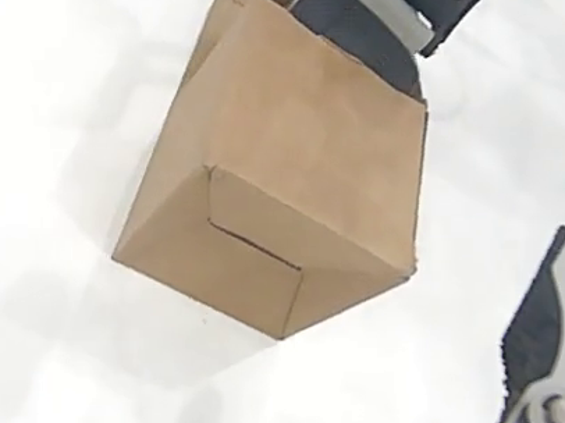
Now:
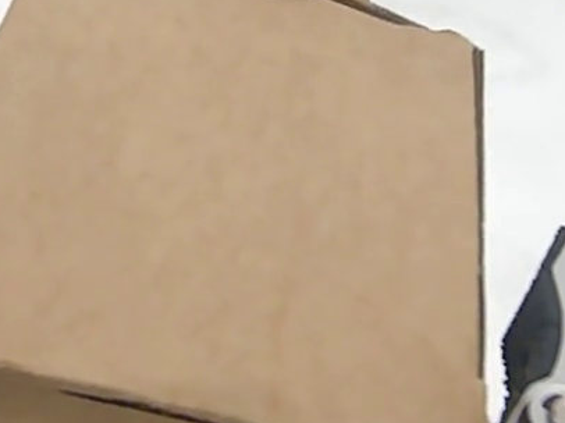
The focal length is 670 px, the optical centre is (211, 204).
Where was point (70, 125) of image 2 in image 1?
[332, 121]
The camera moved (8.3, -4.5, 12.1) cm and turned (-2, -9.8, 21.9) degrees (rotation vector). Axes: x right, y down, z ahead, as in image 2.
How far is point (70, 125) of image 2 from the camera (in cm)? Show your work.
Match in image 1: (332, 121)
Lens distortion: small
Without the rotation = (332, 121) rotated by (2, 9.8, -21.9) degrees = (406, 30)
Disparity in x = 406 - 70 = 336 px
Pixels from centre = 406 - 211 = 195 px
Depth = (focal length × move right - pixels from centre × move ahead) / disparity = (670 × 8.3 - 195 × 12.1) / 336 = (5561 - 2359.5) / 336 = 3201.5 / 336 = 9.5 cm
